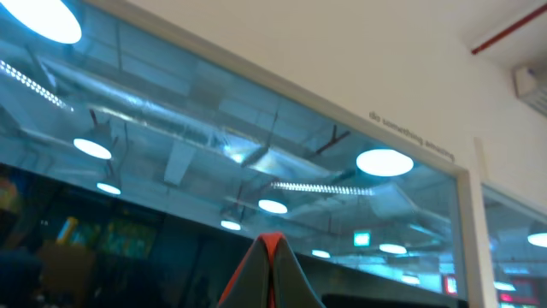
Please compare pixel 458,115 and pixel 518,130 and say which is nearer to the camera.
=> Pixel 458,115.
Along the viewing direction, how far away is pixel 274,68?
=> ~0.88 m.
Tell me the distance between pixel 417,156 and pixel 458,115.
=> ~0.35 m.
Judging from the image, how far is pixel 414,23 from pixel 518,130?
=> ~0.82 m.
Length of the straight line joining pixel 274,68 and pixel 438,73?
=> ~0.87 m.
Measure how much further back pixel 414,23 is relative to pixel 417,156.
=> ~0.19 m.
